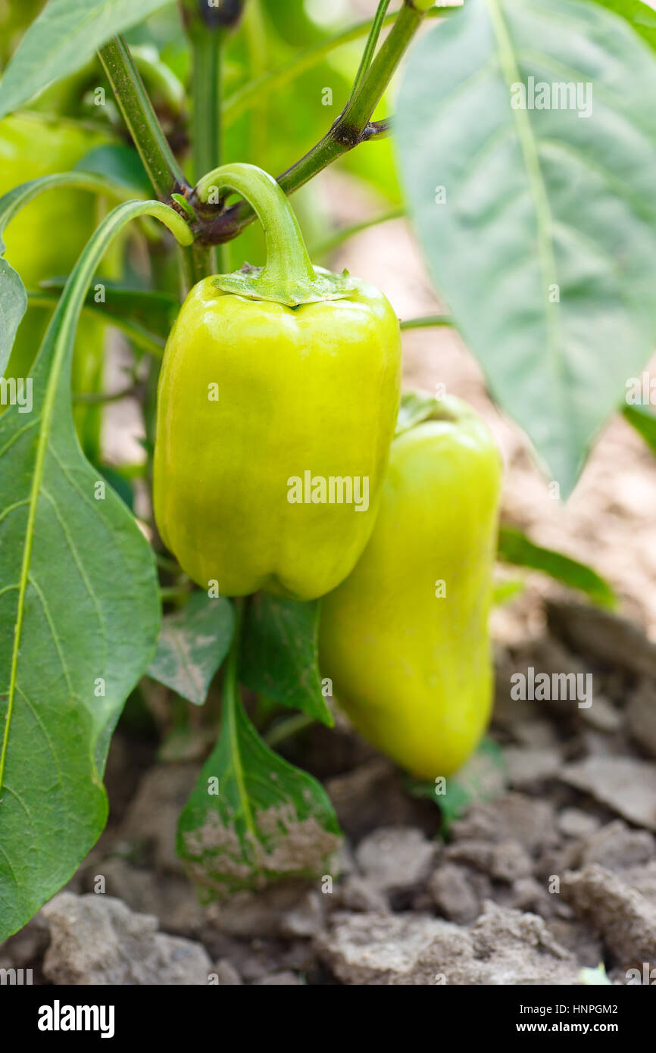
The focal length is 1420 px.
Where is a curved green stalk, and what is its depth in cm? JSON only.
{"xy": [278, 236], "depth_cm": 37.1}
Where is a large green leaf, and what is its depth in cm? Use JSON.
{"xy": [254, 815], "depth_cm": 44.9}
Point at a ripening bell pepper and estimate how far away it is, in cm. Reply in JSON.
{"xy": [274, 414], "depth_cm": 36.3}
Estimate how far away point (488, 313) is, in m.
0.29
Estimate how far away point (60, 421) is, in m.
0.36
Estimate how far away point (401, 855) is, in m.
0.48
